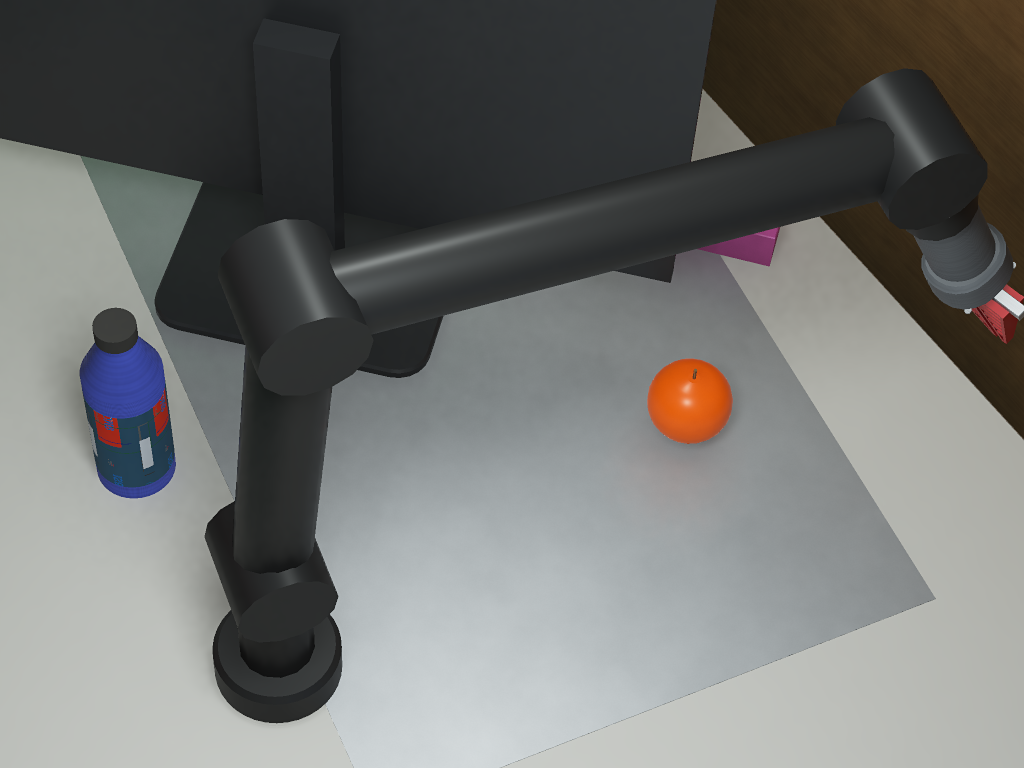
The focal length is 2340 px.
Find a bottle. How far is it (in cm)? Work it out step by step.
Position in the image: (127, 408)
Opposite edges: (85, 408), (167, 397)
Size in pixels = sqrt((167 - 85)**2 + (408 - 397)**2) = 83 px
True size ~ 5.8 cm
Depth = focal length * true size / size in pixels = 2340 * 5.8 / 83 = 163.5 cm
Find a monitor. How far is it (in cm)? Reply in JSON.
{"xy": [354, 115], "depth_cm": 168.1}
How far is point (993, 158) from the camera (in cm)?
205.5
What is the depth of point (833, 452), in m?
1.77
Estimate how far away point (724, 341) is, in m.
1.82
